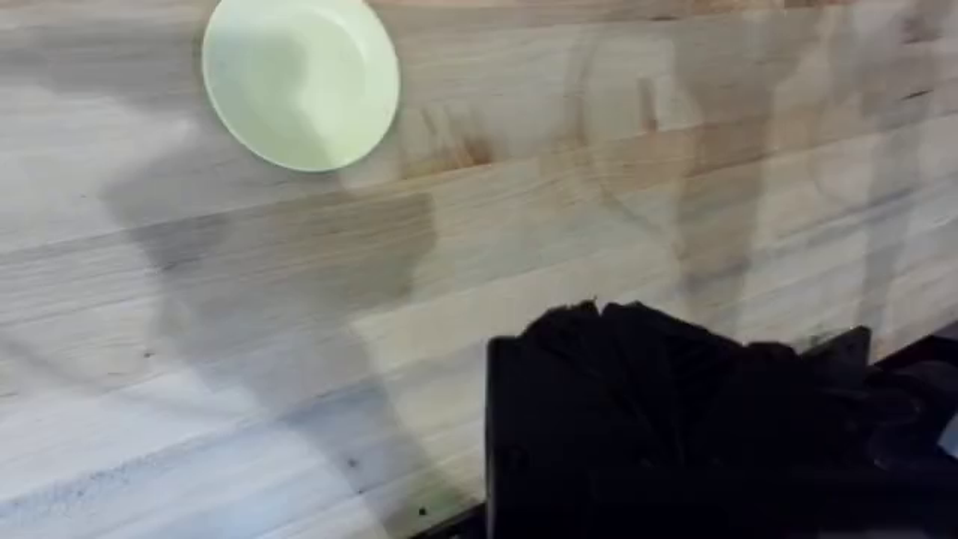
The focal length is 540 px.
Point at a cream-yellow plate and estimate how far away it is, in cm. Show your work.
Location: (301, 66)
Endpoints: (205, 85), (398, 85)
Apparent span = 398 − 205 = 193 px
Real span ≈ 11.5 cm
Distance = focal length × real span ÷ apparent span = 540 × 11.5 ÷ 193 = 32.2 cm
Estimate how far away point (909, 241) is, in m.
0.704
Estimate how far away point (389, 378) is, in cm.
40.7
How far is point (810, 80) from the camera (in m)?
0.548
